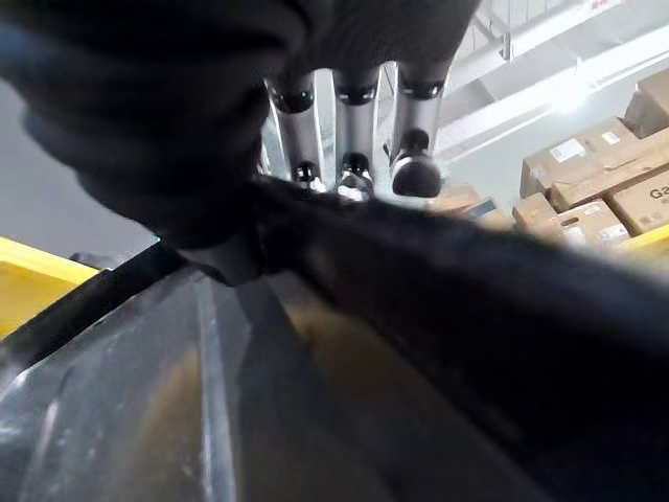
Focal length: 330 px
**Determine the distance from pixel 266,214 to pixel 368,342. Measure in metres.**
0.057 metres

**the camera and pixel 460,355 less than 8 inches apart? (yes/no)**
yes

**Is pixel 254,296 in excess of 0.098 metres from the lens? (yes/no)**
yes

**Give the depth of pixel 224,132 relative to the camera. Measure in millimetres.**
72 millimetres

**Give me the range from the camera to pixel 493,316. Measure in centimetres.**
9.1 centimetres

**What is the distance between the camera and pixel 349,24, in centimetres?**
8.4 centimetres

